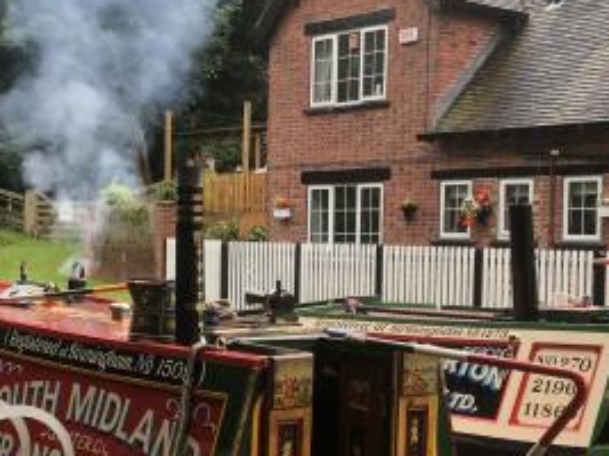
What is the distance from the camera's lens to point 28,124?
35.8 meters

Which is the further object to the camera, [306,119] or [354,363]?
[306,119]

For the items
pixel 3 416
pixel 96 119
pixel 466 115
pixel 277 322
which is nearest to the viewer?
pixel 3 416

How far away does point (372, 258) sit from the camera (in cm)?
1893

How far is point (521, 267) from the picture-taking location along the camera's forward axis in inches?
308

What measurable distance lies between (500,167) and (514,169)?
0.28 metres

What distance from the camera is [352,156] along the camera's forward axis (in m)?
22.2

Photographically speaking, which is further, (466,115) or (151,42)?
(151,42)

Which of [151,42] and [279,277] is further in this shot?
[151,42]

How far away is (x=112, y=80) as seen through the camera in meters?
34.7

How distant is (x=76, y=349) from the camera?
586 cm

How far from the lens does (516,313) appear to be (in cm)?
782

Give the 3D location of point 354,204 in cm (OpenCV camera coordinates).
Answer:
(91, -43, 2219)

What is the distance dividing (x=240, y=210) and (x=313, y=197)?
3145 mm

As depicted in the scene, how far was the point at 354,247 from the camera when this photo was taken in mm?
19210

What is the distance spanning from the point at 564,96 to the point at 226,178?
8886mm

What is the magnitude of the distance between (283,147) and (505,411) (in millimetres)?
16327

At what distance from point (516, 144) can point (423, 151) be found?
195cm

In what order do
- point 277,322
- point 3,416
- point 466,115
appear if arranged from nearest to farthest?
point 3,416 < point 277,322 < point 466,115

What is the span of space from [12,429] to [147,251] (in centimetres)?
2028

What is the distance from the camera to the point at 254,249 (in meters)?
21.0

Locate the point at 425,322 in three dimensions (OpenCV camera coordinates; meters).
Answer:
(0.81, 0.64, 8.21)

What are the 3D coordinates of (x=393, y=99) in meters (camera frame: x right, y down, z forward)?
(1.54, -2.24, 21.45)
